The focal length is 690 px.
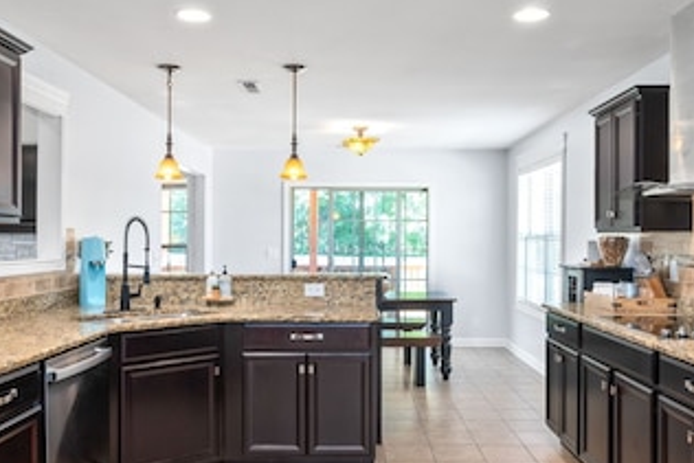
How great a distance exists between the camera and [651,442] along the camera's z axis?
114 inches

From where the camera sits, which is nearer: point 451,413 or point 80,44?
point 80,44

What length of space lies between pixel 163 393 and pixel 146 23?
6.36ft

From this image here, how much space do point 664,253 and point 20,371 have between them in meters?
3.72

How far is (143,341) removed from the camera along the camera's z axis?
3472mm

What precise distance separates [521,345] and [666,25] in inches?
187

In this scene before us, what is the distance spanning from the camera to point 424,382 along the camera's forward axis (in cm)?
627

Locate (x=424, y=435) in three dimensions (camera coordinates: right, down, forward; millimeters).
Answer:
(534, 1386, 4670)

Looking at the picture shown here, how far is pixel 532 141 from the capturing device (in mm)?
7473

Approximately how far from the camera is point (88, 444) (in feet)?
10.2

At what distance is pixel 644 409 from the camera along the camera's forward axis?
2962mm

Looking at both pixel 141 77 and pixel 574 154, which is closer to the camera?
pixel 141 77

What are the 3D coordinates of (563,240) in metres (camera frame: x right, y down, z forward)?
(1.99, 0.08, 6.30)

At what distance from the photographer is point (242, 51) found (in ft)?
14.0

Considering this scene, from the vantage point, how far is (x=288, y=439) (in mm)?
3840

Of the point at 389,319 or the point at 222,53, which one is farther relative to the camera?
the point at 389,319

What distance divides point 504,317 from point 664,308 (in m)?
4.59

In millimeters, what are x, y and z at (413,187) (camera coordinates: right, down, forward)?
(851, -546, 8687)

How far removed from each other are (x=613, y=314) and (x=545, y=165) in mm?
3395

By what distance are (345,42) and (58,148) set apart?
1841 mm

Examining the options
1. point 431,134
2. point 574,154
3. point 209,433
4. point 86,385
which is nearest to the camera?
point 86,385

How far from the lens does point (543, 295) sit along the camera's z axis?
23.6ft

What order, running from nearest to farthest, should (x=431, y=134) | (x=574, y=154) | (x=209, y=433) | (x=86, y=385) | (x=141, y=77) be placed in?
(x=86, y=385) → (x=209, y=433) → (x=141, y=77) → (x=574, y=154) → (x=431, y=134)
